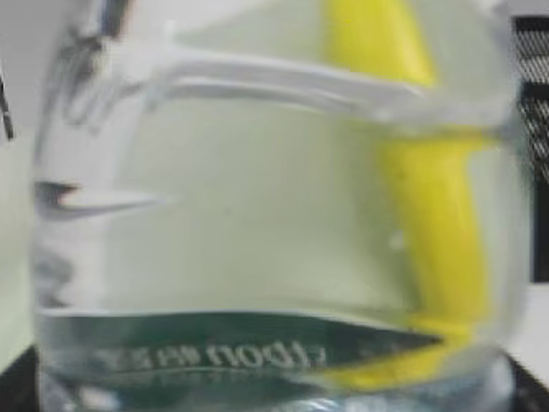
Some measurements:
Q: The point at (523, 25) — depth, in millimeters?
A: 387 mm
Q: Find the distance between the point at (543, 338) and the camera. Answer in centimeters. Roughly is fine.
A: 34 cm
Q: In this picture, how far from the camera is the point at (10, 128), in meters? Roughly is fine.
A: 0.48 m
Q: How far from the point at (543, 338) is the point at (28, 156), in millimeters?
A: 250 mm
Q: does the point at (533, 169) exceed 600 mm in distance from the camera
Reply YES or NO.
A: NO
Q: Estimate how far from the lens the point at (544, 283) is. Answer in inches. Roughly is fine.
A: 15 in
